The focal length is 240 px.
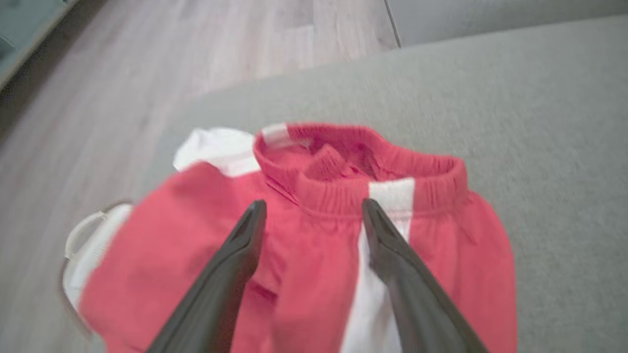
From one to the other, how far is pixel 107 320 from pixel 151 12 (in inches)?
68.82

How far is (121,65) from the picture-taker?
1.09 m

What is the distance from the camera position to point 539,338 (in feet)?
0.42

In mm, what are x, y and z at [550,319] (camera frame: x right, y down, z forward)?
(135, 76, 129)

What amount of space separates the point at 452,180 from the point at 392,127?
0.11 m

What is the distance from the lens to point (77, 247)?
0.52 m

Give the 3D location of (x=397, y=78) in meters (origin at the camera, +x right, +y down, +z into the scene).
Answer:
(0.083, -0.108, 0.238)

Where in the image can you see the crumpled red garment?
[314,255]

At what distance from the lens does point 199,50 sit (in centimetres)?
101.9

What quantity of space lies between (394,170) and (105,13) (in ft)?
7.04

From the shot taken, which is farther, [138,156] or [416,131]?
[138,156]

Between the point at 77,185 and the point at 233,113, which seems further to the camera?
the point at 77,185

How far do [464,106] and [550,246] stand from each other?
0.12 m

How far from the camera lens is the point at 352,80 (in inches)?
9.83

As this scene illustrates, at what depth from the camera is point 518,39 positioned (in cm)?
23.5

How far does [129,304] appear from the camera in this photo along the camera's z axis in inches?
5.13

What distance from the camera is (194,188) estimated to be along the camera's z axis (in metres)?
0.16

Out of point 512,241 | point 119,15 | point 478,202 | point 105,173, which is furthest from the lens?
point 119,15
